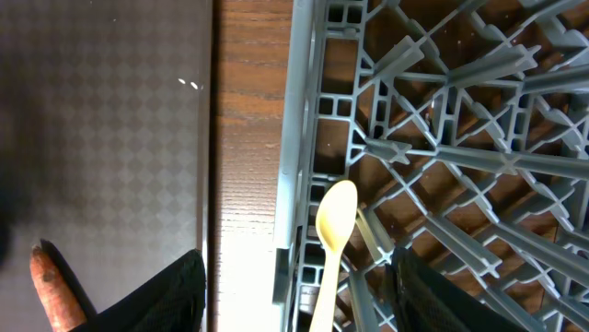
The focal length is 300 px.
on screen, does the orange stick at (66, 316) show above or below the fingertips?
below
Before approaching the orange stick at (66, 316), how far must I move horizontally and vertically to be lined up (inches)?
7.7 left / 6.1 down
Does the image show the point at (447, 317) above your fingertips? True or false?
false
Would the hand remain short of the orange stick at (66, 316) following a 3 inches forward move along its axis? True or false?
true
